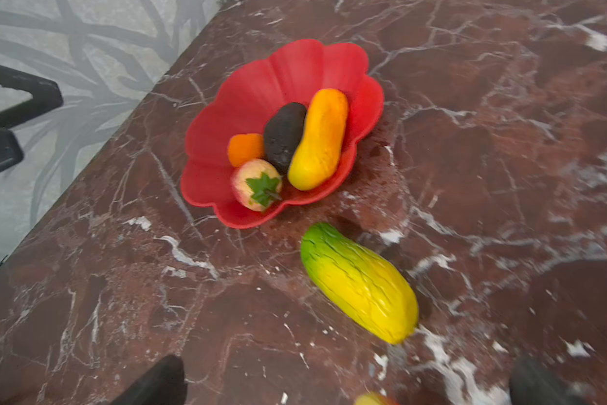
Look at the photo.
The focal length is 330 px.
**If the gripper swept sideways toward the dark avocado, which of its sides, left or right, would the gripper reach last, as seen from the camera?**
left

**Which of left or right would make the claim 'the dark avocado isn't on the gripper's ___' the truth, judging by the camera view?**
right

